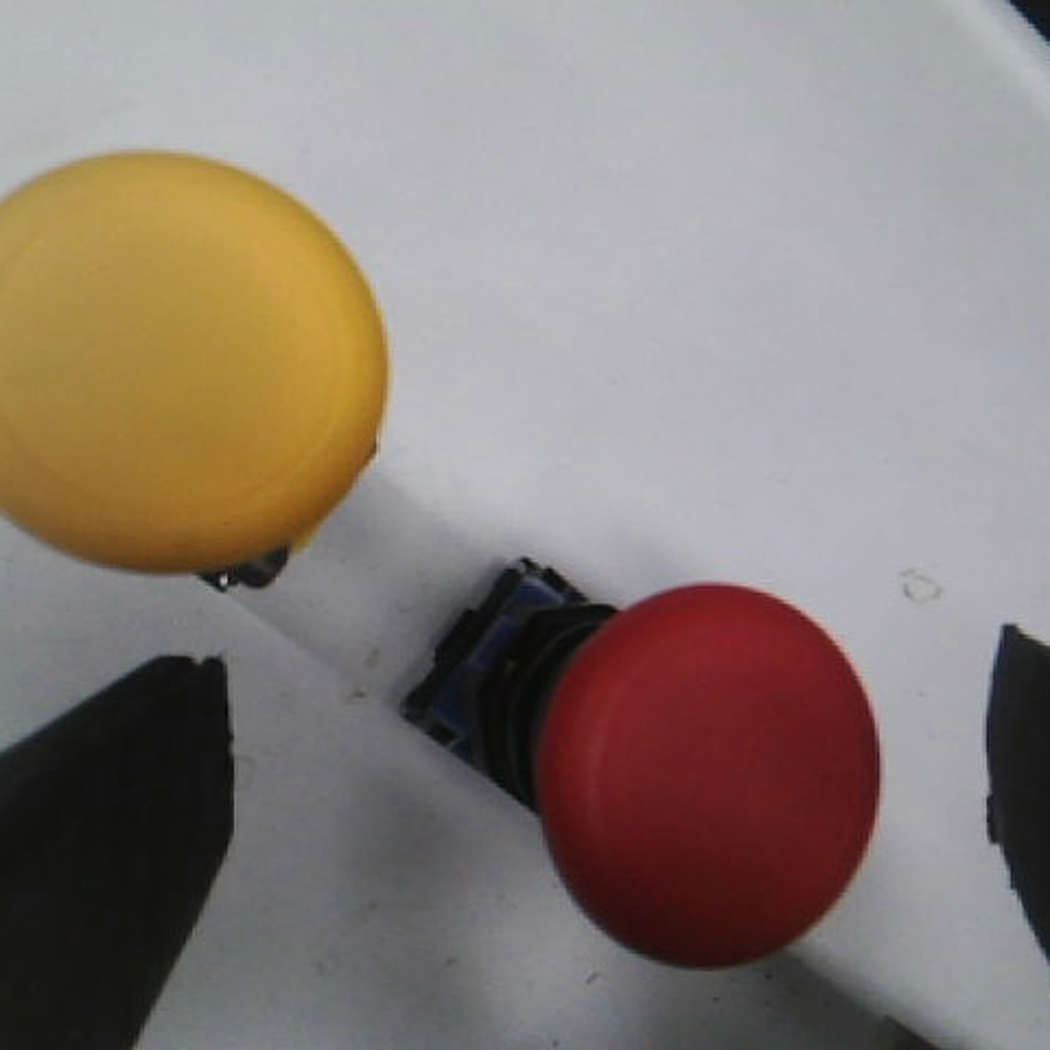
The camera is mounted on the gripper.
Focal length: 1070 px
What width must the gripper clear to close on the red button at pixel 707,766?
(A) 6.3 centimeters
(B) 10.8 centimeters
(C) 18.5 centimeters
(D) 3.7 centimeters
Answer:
D
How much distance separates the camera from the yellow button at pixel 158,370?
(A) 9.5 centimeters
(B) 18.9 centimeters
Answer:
A
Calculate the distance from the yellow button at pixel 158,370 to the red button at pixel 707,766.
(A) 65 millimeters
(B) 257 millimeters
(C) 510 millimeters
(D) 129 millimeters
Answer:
A
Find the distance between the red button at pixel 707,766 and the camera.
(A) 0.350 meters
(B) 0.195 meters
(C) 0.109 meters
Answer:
C
